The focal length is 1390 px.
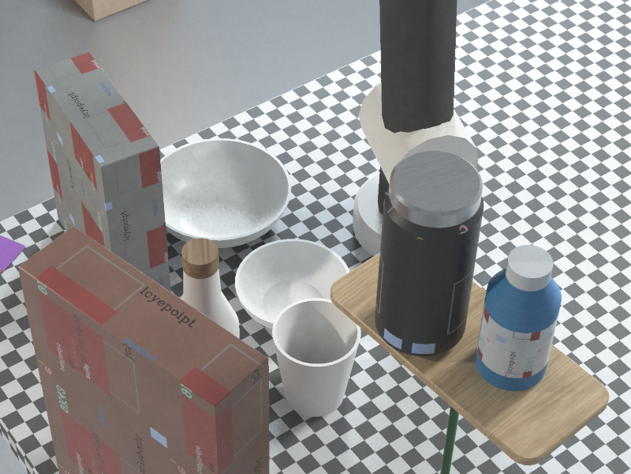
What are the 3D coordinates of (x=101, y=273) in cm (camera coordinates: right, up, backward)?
(-15.8, -2.7, -102.8)

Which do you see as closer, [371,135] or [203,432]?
[203,432]

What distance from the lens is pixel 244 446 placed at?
3.342ft

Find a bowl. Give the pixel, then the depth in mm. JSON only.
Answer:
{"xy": [223, 191], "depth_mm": 1502}

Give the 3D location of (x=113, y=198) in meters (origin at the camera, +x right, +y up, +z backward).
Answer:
(-0.184, 0.035, -1.272)

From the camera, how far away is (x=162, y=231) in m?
1.337

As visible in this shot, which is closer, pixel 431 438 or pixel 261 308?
pixel 431 438

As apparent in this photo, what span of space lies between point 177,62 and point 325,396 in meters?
1.458

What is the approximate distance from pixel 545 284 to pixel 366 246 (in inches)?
20.99

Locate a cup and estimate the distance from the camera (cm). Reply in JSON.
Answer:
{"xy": [315, 344], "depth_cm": 131.7}

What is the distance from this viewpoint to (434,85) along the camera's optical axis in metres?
1.290

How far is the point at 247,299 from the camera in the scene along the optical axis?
138.0cm

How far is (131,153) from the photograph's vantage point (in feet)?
4.102

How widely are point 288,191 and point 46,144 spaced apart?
0.251m

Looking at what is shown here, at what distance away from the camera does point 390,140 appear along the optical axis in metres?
1.345

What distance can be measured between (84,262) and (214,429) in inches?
6.63

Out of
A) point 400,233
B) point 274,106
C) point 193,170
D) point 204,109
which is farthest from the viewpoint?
point 204,109

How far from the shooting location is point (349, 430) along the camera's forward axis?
1294 millimetres

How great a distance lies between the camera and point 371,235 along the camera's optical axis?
1425 mm
